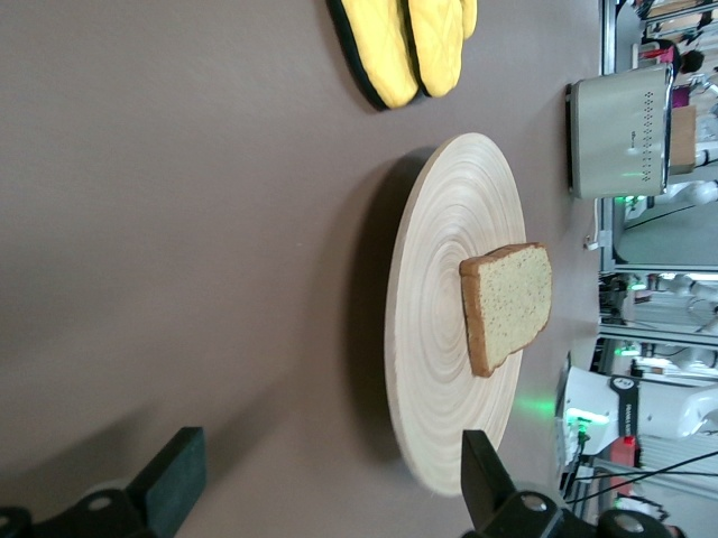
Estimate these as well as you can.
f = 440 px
Q1. How far back from the lens is pixel 387,360?
A1. 252 millimeters.

Q2. How far does the camera sit from pixel 19,380?
A2. 135 millimeters.

Q3. Depth estimate for pixel 342,158, please.
A3. 268 millimeters.

Q4. Need depth of pixel 27,270 from the camera.
A4. 135 millimeters.

Q5. How far does pixel 328,277 lie from the point of view of this shot?
A5. 261 millimeters.

